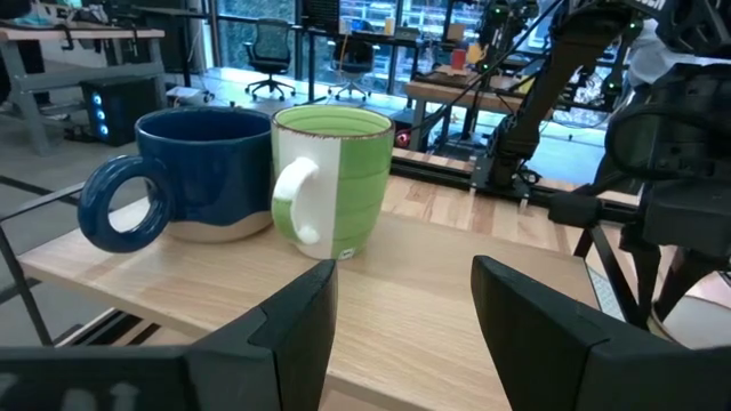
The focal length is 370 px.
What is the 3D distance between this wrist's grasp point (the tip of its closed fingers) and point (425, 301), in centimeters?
16.7

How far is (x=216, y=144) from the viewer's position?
10.02 inches

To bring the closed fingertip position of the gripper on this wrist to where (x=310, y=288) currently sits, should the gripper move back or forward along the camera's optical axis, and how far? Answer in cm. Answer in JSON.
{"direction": "back", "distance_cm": 2.6}

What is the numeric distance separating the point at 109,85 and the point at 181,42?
1176mm

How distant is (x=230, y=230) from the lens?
29.2 centimetres

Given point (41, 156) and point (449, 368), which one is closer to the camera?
point (449, 368)

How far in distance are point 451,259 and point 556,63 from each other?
42.1 cm

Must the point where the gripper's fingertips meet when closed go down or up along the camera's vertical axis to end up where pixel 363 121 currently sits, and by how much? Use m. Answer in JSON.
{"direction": "up", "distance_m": 0.087}

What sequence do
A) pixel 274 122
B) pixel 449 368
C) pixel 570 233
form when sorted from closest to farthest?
pixel 449 368, pixel 274 122, pixel 570 233

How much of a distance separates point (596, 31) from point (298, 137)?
47.8 centimetres

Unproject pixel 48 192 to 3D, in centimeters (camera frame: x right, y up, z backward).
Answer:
(-176.3, 9.2, -201.5)

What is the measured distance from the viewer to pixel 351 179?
9.71 inches

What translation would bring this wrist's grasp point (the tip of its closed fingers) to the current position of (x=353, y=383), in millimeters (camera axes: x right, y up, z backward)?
(-19, -77, -94)

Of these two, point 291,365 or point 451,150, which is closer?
point 291,365

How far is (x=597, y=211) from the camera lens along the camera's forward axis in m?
0.334

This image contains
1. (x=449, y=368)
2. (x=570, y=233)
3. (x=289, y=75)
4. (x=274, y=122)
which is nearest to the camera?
(x=449, y=368)

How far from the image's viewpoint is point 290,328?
6.5 cm

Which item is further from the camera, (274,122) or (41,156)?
(41,156)

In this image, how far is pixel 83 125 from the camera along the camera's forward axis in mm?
2714

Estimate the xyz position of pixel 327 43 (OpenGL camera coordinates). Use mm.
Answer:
(-438, 1734, -3872)

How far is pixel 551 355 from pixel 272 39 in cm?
429.8

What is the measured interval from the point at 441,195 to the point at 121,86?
2.697m

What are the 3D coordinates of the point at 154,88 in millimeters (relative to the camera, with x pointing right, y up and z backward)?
(-1680, 946, -2879)

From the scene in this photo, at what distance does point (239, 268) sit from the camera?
27.6 cm

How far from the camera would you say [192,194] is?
0.268m

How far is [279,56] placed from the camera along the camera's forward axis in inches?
153.46

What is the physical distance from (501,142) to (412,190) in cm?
20.3
